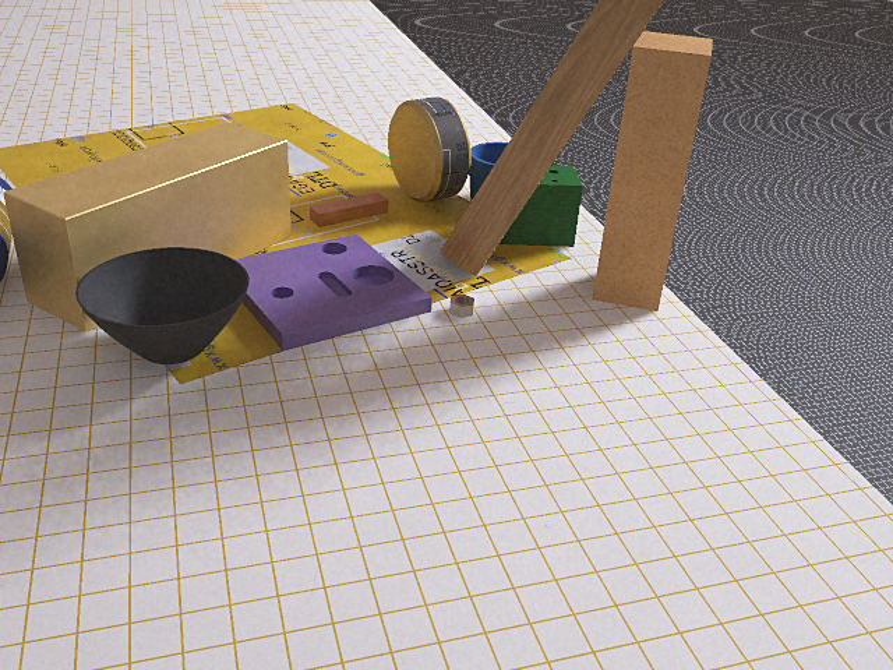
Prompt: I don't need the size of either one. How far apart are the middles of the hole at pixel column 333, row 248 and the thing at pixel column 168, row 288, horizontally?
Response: 15 centimetres.

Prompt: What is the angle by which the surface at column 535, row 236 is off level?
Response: 90 degrees.

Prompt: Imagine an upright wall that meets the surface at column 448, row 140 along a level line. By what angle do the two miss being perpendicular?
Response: 60 degrees.

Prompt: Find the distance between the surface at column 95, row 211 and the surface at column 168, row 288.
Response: 6 centimetres.

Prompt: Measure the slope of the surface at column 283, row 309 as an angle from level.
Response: 0 degrees.

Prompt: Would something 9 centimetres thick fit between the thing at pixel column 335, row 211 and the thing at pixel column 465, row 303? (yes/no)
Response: Yes.

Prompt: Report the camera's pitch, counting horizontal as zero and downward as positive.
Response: 31 degrees.

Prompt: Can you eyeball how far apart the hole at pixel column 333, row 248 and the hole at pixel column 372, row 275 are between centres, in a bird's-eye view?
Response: 5 centimetres.

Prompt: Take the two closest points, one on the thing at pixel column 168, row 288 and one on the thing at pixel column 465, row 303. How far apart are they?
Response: 14 centimetres.

